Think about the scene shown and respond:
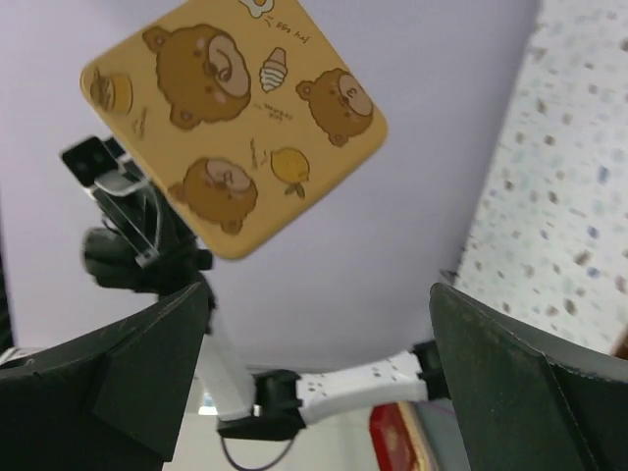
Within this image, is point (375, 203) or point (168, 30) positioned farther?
point (375, 203)

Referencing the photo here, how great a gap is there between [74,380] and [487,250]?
2.428 ft

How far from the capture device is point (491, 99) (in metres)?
0.735

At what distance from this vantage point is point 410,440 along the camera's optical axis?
0.871m

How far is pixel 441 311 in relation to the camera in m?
0.135

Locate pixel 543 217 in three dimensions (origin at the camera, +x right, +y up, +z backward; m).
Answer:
(0.336, 0.037, -0.583)

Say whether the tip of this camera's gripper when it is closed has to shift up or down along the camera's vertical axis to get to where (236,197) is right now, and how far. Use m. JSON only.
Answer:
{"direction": "up", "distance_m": 0.051}

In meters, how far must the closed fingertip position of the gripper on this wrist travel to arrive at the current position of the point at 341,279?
0.712

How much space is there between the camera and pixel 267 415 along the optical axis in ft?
1.881

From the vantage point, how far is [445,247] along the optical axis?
854 mm

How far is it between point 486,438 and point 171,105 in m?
0.283

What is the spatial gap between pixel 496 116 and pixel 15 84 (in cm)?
86.6

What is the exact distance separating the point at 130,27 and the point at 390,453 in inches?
41.77

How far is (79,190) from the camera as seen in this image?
28.43 inches

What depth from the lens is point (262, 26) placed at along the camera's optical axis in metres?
0.305

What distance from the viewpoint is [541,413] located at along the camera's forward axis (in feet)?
0.242

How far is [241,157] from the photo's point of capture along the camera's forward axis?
29.4 cm

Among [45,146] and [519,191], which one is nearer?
[519,191]

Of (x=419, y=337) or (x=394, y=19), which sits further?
(x=419, y=337)

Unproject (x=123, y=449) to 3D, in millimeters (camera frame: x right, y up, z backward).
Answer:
(-44, -46, -85)

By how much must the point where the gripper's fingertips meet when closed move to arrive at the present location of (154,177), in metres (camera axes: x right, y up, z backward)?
(-0.119, 0.064, -0.128)

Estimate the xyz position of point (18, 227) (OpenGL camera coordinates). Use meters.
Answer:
(-0.587, 0.028, -0.737)

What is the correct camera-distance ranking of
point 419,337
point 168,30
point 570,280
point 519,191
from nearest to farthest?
point 168,30 < point 570,280 < point 519,191 < point 419,337

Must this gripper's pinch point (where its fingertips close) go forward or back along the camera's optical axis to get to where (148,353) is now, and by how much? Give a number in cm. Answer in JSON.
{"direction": "back", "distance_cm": 5.2}

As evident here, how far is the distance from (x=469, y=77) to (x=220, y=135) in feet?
1.957

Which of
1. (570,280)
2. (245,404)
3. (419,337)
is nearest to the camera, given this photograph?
(570,280)

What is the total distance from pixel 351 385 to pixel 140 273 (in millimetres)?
343
